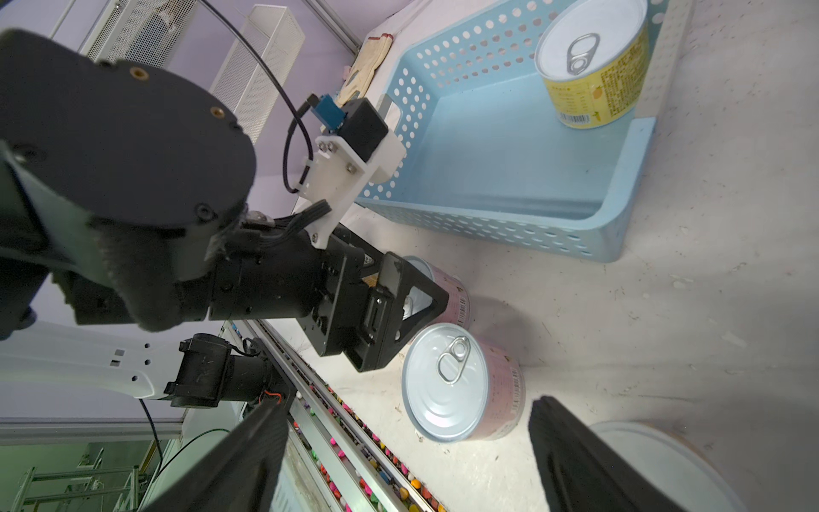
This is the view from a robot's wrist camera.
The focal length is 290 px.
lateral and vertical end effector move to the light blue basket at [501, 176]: Right 102 millimeters, then up 16 millimeters
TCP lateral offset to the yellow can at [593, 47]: Right 140 millimeters
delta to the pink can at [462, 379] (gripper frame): Right 39 millimeters, then down 77 millimeters, then forward 79 millimeters
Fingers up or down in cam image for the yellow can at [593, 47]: Up
